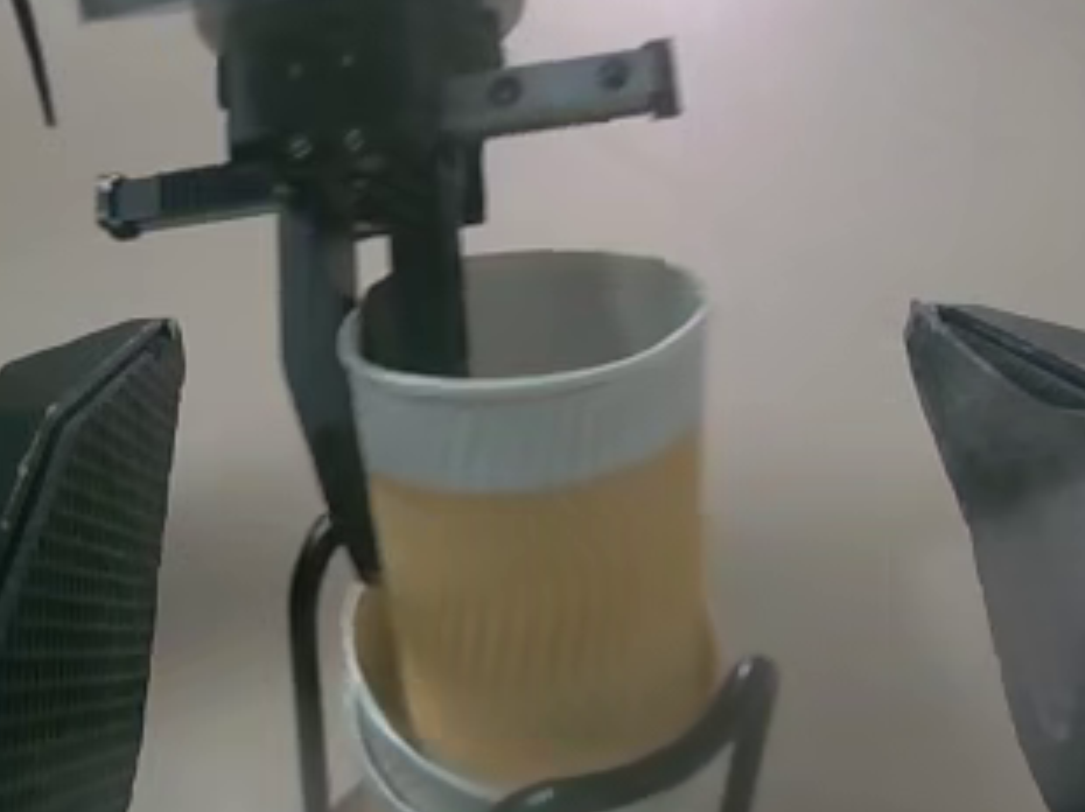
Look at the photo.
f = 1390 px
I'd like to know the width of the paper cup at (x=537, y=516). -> ~5.6cm
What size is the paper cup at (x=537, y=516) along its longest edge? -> ~9.3cm
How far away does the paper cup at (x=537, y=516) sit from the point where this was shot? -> ~22.2cm
